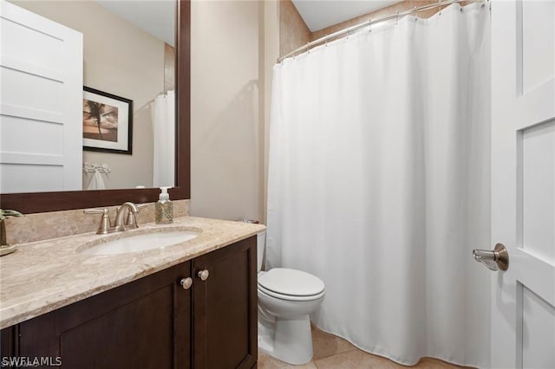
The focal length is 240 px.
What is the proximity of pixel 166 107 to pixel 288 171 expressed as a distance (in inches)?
35.2

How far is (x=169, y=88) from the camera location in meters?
1.29

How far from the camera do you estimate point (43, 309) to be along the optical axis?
430 millimetres

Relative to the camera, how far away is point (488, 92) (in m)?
1.21

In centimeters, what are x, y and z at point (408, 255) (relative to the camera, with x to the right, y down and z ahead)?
(74, 40, 132)

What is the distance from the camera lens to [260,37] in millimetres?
1978

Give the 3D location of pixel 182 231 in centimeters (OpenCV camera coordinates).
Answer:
(-45, 22, 112)

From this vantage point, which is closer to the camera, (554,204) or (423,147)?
(554,204)

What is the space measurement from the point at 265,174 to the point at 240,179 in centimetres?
31

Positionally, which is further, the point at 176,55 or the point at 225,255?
the point at 176,55

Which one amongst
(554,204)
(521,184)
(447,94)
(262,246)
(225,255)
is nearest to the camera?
(554,204)

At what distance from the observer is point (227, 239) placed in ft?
2.87

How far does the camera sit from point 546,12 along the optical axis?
18.9 inches

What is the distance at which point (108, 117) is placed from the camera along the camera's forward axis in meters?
1.05

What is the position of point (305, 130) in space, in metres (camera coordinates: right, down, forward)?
(0.20, -0.39, 1.69)

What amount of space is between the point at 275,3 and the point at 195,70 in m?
1.07

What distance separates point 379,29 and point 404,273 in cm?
143

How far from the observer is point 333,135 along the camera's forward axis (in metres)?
1.57

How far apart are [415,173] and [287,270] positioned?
99 cm

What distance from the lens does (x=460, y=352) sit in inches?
51.4

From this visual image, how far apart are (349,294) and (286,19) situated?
2.23 m

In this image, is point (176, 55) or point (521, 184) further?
point (176, 55)

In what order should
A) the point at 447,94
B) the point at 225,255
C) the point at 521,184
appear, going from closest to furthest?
the point at 521,184 < the point at 225,255 < the point at 447,94
